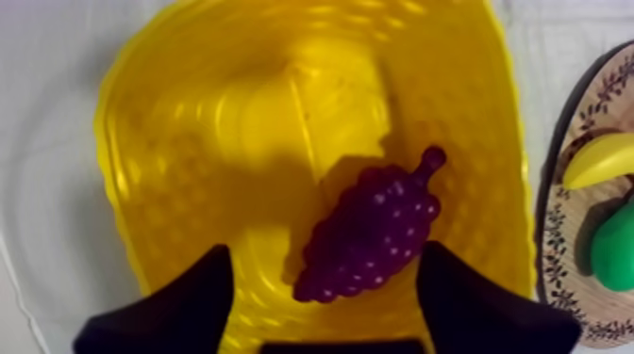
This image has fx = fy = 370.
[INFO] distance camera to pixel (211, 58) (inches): 8.0
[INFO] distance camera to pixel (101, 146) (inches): 5.7
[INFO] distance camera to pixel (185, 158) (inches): 8.7
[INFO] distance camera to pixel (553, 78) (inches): 9.5
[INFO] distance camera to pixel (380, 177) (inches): 8.5
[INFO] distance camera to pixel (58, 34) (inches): 9.6
